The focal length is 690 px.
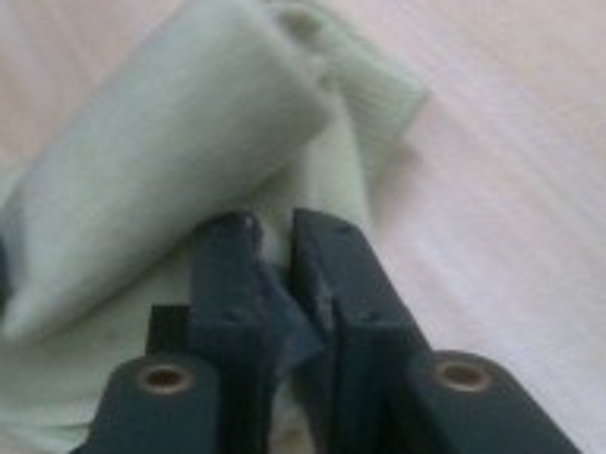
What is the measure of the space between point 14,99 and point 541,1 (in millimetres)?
123

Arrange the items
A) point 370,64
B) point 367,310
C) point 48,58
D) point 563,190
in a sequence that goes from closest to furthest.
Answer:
point 367,310 < point 370,64 < point 563,190 < point 48,58

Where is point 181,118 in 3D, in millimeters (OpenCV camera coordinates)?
(-13, -12, 74)

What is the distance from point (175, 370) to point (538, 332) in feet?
0.262

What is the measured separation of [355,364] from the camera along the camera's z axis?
7.1 cm

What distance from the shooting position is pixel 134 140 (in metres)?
0.075

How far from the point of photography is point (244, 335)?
0.218 feet

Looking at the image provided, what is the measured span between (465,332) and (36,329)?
2.91 inches

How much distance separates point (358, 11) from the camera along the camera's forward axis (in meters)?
0.163

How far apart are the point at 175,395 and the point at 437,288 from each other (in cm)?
7.8

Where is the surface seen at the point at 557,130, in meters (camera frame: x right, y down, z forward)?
(0.050, -0.019, 0.144)

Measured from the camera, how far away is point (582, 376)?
0.121 m

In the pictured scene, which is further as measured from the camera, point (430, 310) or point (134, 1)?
point (134, 1)

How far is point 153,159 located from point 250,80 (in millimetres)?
14

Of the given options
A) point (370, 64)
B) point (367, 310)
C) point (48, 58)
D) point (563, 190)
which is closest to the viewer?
point (367, 310)

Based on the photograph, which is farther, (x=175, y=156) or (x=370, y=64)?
(x=370, y=64)

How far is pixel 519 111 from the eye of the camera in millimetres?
147

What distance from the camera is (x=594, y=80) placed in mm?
150

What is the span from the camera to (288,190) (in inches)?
3.79

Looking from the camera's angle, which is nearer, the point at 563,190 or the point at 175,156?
the point at 175,156

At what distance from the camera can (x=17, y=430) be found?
0.319ft

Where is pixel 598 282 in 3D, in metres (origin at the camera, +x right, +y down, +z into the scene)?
(0.051, 0.010, 0.129)
